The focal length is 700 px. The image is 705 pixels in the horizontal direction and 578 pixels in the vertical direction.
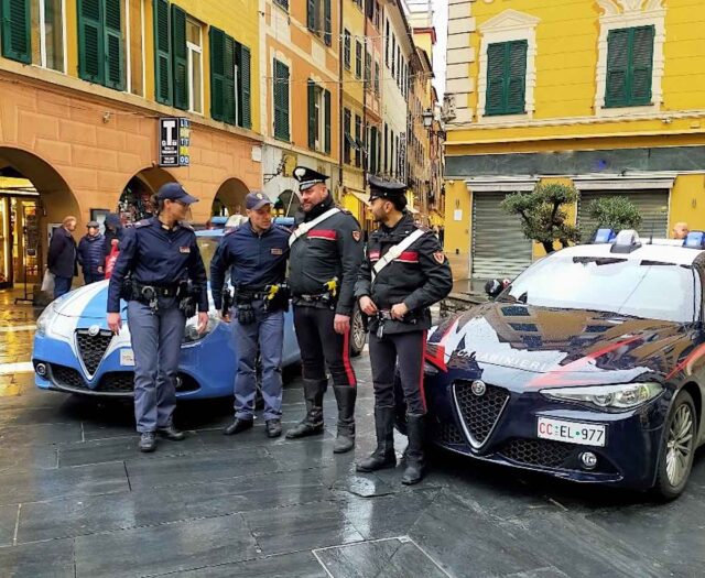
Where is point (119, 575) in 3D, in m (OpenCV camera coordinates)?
(-1.02, 1.25, 3.08)

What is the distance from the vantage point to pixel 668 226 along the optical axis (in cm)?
1708

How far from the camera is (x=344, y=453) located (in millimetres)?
4789

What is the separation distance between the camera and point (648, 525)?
12.1ft

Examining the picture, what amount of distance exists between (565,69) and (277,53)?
7.78 m

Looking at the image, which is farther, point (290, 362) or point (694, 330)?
point (290, 362)

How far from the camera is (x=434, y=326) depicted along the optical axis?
4.94 m

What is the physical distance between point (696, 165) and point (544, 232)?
5.92m

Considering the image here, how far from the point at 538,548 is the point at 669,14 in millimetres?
16741

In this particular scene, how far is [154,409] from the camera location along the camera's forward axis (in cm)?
488

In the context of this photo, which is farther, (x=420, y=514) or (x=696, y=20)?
(x=696, y=20)

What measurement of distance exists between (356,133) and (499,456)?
2501cm

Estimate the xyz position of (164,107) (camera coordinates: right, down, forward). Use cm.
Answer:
(-392, -380, 1472)

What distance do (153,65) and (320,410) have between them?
11.3m

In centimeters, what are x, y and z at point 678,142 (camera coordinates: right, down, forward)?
(783, -352, 1695)

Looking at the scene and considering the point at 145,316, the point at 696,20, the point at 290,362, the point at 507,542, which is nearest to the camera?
the point at 507,542

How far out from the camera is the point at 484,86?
745 inches

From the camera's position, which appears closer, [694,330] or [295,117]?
[694,330]

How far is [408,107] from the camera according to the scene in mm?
44375

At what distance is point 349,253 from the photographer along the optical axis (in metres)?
4.72

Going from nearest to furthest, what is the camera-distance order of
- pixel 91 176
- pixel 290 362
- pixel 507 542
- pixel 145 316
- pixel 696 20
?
pixel 507 542 → pixel 145 316 → pixel 290 362 → pixel 91 176 → pixel 696 20

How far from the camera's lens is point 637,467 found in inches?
147

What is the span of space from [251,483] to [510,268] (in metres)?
15.6
